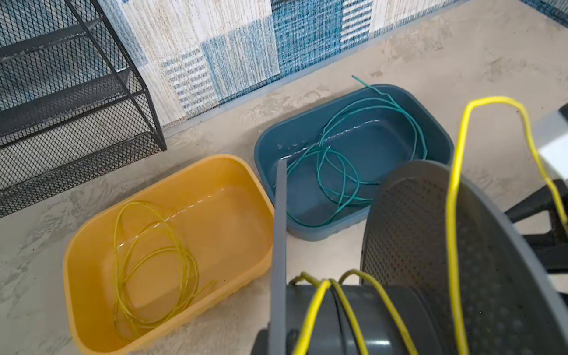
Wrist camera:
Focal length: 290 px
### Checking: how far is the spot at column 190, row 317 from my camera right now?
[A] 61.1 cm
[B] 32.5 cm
[B] 32.5 cm

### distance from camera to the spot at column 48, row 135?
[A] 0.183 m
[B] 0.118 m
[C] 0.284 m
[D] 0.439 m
[D] 0.439 m

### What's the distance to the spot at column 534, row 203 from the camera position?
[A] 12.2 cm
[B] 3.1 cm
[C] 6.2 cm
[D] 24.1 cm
[D] 24.1 cm

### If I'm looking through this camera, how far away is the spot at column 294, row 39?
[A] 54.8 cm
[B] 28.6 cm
[A] 54.8 cm

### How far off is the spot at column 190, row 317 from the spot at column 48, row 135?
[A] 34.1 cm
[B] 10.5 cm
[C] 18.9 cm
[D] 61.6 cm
[A] 34.1 cm

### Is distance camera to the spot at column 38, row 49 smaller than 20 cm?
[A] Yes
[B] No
[B] No

